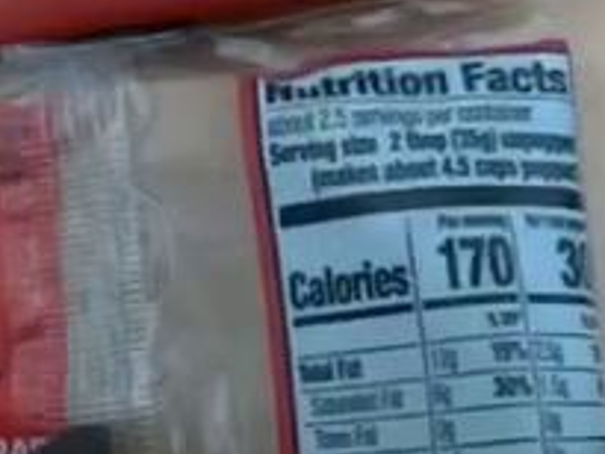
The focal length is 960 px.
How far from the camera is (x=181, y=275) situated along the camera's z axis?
0.359 feet

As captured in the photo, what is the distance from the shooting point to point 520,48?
0.361 feet

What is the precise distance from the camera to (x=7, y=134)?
116 millimetres

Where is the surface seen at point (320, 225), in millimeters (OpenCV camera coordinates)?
(2, 0, 105)

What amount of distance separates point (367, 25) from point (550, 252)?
0.038 m

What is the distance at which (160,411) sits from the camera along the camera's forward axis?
10.5cm

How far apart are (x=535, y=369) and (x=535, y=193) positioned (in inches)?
0.75

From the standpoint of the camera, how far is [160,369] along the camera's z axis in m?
0.107

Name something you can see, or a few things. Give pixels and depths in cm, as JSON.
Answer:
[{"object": "bag", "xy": [196, 352], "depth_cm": 10.7}]

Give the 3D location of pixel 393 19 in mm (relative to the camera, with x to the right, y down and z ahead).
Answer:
(11, -26, 121)

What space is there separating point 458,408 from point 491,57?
0.040 metres

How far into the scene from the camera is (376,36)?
0.395 feet

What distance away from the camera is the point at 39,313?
10.9cm

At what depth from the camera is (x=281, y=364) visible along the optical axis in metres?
0.103

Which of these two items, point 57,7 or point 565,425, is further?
point 57,7

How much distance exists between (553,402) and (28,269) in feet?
0.198
